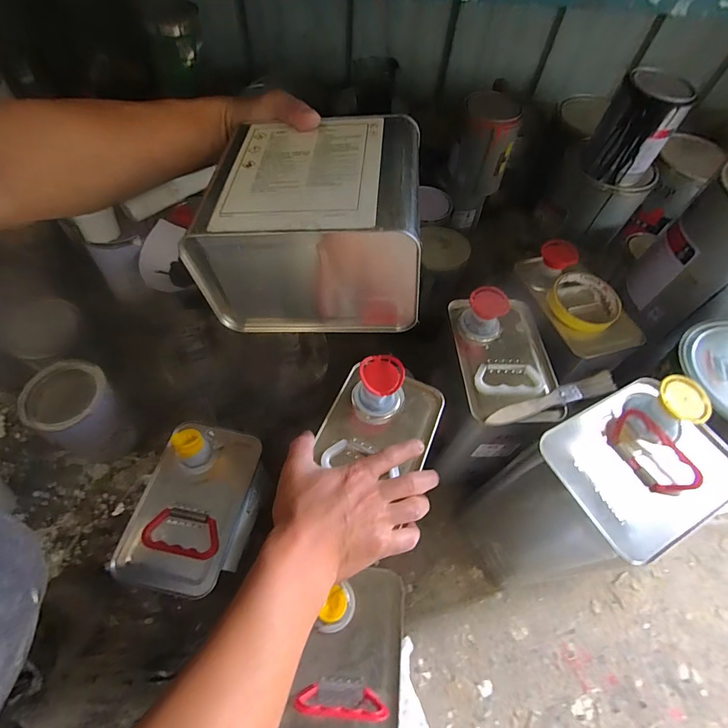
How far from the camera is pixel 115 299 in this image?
0.685 metres

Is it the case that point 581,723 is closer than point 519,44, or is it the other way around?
point 581,723

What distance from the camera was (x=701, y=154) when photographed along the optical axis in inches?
30.30

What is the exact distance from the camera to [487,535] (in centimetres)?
52.2

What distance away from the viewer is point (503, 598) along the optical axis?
0.543 meters

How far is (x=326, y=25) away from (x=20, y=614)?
0.957 m

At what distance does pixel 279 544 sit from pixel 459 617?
378mm

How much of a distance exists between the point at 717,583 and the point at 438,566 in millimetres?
410

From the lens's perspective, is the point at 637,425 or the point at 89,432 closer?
the point at 637,425

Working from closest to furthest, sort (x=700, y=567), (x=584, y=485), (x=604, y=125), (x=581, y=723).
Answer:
(x=584, y=485), (x=581, y=723), (x=700, y=567), (x=604, y=125)

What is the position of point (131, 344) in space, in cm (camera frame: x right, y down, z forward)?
(-40.1, -3.4, 67.7)

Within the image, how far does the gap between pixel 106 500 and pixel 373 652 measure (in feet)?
1.444

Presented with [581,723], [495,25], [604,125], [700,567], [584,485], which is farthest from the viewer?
[495,25]

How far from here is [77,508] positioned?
0.568 metres

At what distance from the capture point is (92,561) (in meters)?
0.526

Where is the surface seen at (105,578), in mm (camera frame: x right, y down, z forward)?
(-337, 280, 511)

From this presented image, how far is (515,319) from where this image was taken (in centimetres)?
48.6

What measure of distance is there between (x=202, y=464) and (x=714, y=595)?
2.402ft

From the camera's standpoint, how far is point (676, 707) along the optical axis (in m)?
0.489

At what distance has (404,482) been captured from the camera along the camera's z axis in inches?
13.75

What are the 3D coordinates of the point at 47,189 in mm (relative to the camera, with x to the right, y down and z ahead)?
(-230, -127, 284)

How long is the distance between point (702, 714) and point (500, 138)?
0.845m

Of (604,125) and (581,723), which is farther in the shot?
(604,125)
